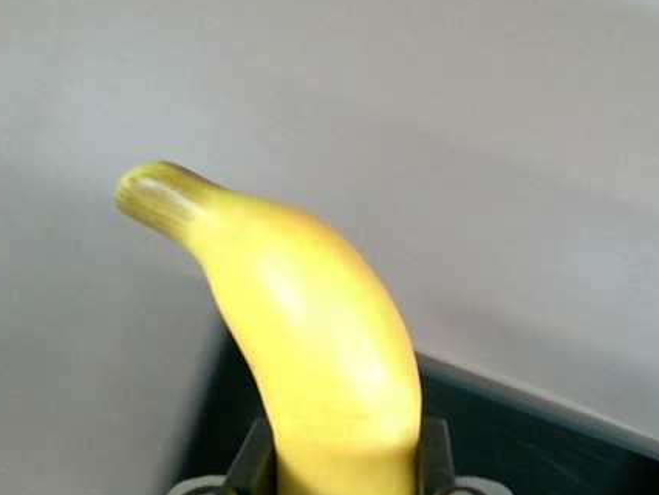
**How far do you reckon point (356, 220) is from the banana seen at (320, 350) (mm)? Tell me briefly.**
Estimated: 279 mm.

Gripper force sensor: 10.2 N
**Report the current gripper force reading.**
The gripper force reading is 10.2 N.

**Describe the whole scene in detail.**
A smooth, shiny yellow banana, possibly artificial, stands between two dark gripper jaws at the bottom of the view. Its greenish stem end curves toward the upper left. Behind it are a plain grey surface and a dark area with a straight edge.

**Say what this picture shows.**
It shows a close-up of a yellow banana between the dark jaws of a gripper, against a plain grey background.

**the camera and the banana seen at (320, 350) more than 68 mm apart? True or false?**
True

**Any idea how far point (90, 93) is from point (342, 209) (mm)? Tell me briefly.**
~201 mm

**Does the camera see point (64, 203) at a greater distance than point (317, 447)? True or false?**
True

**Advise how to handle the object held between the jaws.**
Grip gently and avoid squeezing hard.

